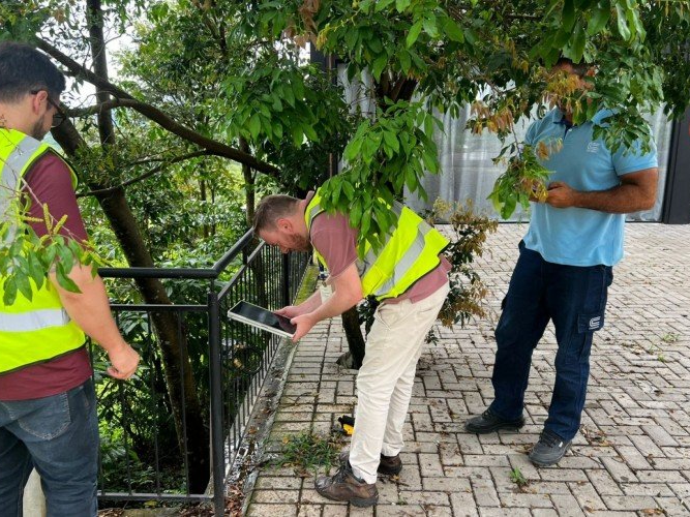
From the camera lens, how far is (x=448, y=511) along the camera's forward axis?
317 centimetres

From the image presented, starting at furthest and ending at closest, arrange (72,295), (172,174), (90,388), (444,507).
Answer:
(172,174) > (444,507) > (90,388) > (72,295)

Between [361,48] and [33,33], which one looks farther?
[33,33]

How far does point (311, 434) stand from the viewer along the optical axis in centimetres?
390

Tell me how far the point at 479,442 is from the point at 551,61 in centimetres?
246

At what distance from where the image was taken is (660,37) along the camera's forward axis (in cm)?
317

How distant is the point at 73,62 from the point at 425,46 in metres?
2.76

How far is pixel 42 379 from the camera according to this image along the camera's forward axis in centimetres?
208

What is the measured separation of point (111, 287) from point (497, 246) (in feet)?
22.3

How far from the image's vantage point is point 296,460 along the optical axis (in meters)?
3.62

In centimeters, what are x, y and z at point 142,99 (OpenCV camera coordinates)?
(-196, -153, 596)

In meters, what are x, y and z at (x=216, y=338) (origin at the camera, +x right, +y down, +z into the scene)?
(-0.63, 0.39, 3.03)

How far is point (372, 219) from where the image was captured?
243cm

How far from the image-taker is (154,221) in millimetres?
6987

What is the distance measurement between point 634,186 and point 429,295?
1196 millimetres

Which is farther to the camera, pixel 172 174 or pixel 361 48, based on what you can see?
pixel 172 174

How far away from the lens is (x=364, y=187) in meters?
2.43

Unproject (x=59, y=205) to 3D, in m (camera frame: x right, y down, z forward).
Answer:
(-0.90, -0.17, 1.95)

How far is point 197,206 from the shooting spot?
856 centimetres

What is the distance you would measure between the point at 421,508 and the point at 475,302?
1.93 meters

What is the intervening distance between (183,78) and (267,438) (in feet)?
10.9

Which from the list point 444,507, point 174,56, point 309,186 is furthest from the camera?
point 174,56
